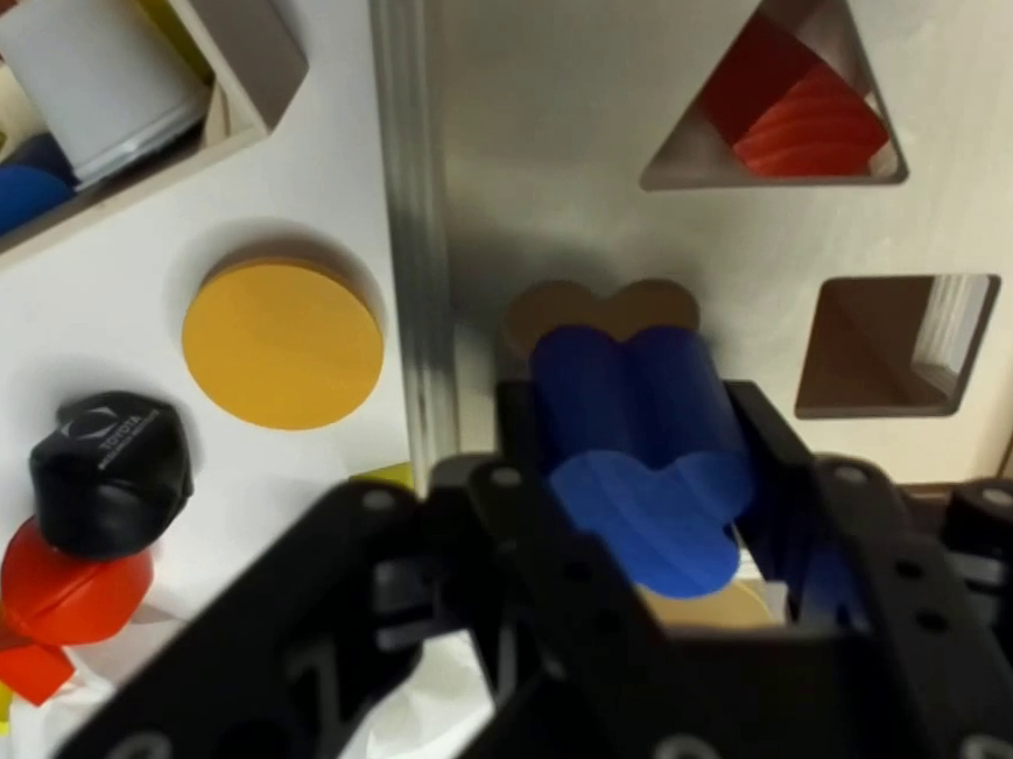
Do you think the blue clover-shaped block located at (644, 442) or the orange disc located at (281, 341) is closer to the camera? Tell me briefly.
Should be the blue clover-shaped block.
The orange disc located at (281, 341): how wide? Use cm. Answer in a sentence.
It's about 6.9 centimeters across.
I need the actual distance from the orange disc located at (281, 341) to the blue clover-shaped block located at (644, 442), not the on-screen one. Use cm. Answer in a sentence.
That's roughly 18.7 centimeters.
